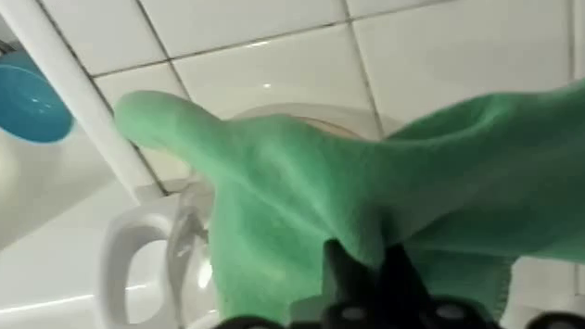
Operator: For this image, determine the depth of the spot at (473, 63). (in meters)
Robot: It's 0.393 meters away.
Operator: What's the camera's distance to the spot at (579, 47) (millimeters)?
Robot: It's about 379 millimeters away.
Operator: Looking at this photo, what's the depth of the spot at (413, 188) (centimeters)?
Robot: Close to 15.1 centimeters.
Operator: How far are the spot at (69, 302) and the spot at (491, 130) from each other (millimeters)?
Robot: I'd say 537 millimeters.
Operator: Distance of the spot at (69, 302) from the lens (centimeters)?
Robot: I'd estimate 61.0 centimeters.
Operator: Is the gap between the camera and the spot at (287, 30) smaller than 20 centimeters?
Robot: Nope.
